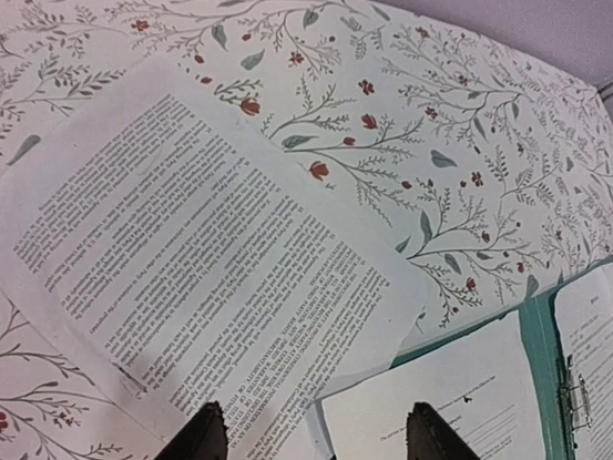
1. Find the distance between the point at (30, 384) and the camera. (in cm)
17.7 centimeters.
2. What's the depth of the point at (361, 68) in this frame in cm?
34.0 centimeters.
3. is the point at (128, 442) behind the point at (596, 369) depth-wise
No.
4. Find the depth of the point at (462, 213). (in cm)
32.9 centimeters.
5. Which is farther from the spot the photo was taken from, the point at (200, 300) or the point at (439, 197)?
The point at (439, 197).
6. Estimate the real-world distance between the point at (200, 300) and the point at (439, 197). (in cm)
22.1 centimeters.
